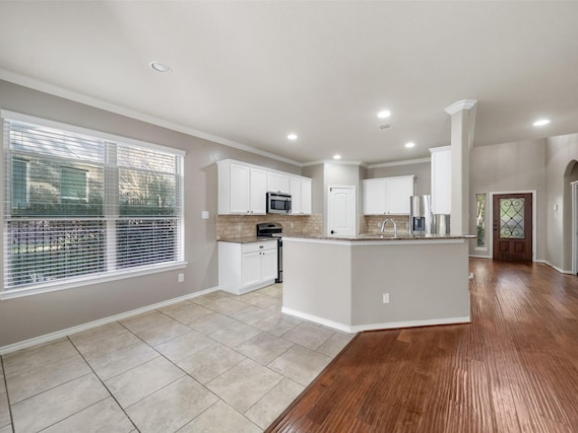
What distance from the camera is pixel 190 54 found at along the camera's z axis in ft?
7.00

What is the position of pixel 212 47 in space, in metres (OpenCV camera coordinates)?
(-0.61, -1.37, 2.04)

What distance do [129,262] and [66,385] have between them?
61.5 inches

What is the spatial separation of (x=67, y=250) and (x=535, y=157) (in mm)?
9925

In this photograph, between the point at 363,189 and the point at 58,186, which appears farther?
the point at 363,189

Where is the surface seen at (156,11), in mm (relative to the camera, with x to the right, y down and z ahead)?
(-873, -1370, 1703)

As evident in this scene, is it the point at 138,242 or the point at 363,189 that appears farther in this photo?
the point at 363,189

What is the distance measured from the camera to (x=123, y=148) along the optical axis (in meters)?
3.30

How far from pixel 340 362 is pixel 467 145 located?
2906 mm

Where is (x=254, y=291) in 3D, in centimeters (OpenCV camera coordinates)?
(-56, 127, 425)

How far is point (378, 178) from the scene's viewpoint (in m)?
6.24

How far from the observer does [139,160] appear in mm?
3441

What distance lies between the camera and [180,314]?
10.9 ft

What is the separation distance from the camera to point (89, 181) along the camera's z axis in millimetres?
2994

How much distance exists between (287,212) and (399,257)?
2916mm

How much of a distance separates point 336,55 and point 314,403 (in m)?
2.68

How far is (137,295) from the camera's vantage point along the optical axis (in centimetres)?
338

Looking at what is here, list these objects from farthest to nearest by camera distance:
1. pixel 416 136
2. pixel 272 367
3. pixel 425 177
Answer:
pixel 425 177
pixel 416 136
pixel 272 367

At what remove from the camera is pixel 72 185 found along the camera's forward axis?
2864mm

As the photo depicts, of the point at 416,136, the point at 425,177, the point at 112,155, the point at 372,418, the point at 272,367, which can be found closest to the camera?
the point at 372,418

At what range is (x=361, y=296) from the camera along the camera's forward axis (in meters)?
2.76

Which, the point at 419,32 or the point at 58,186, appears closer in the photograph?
the point at 419,32

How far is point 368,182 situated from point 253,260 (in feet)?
12.2
